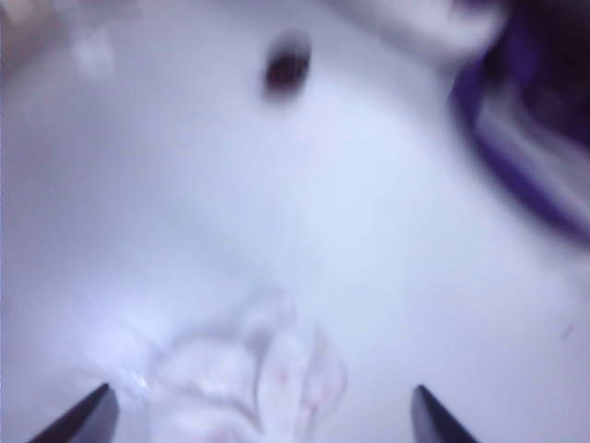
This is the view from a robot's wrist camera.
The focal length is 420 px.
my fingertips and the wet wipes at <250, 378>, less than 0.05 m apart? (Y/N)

N

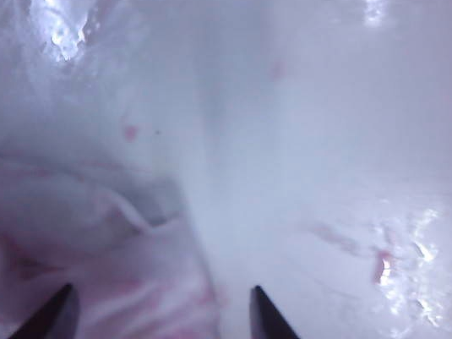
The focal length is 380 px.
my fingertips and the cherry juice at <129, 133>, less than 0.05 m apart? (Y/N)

N

